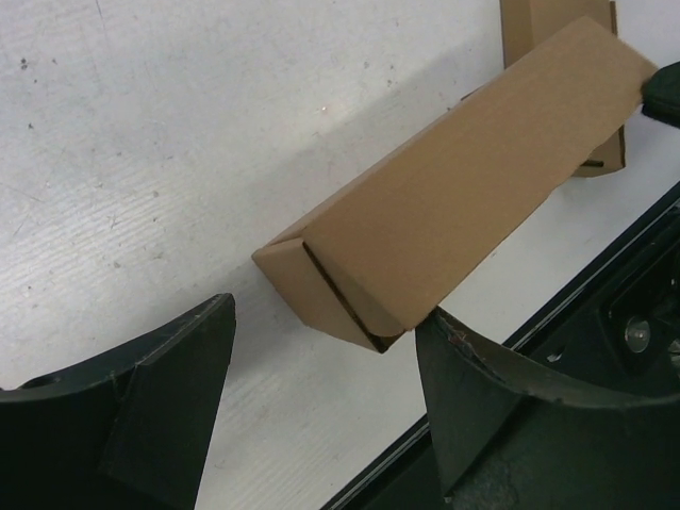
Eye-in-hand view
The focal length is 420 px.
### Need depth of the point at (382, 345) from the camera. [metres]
About 0.144 metres.

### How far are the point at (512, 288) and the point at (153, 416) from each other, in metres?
That's roughly 0.266 metres.

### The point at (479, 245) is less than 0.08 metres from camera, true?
No.

